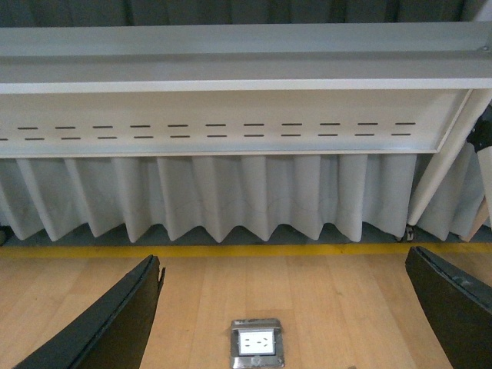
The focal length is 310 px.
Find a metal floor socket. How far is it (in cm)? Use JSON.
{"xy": [257, 345], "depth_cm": 65.6}
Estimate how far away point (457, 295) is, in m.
0.08
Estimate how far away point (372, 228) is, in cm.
101.2
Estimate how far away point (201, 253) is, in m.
0.93
